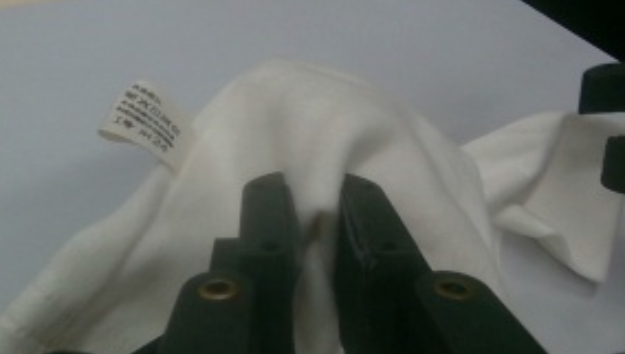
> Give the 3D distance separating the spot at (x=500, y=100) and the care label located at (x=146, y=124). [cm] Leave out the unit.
29.7
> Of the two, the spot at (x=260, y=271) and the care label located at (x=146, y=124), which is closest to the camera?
spot at (x=260, y=271)
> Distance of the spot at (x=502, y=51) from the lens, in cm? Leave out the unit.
41.6
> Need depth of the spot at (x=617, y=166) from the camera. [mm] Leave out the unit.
199
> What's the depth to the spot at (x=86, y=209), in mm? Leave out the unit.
204
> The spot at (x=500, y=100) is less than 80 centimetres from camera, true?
Yes
